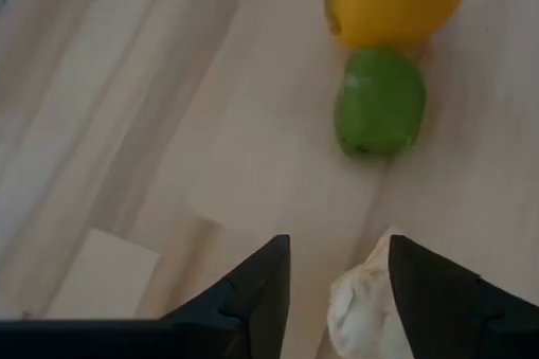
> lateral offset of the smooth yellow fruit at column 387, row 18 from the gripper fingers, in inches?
Right: 0.9 inches
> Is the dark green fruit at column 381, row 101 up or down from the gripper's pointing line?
Up
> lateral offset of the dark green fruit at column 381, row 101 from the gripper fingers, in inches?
Right: 0.8 inches
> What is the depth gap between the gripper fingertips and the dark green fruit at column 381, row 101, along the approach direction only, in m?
About 0.061 meters
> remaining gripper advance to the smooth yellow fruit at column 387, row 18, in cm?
About 7.9 centimeters
